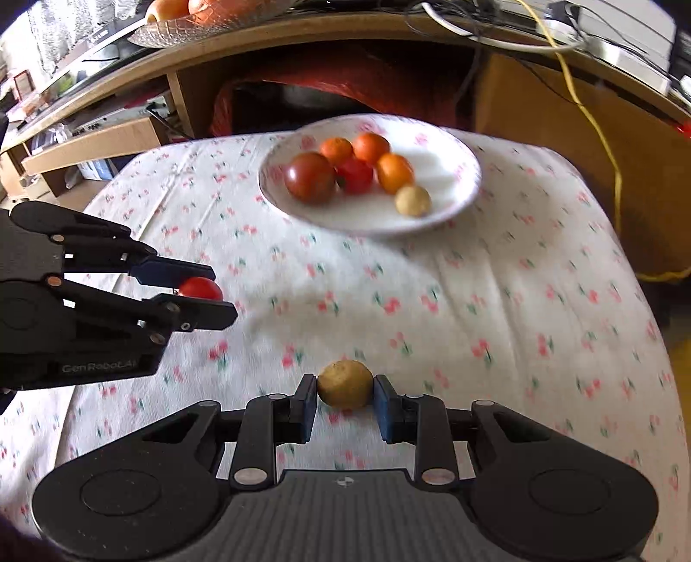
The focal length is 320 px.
**Estimate how far from the lens point (x=485, y=202) is. Use millimeters.**
252

**Can you tell how far point (x=81, y=401) is from the camera? Use millimeters.**
161

**Which object has the greater depth, point (x=401, y=300) or point (x=224, y=394)?**
point (x=401, y=300)

**Length of the straight line joining point (x=401, y=300) and point (x=254, y=520)? Use millimeters.**
172

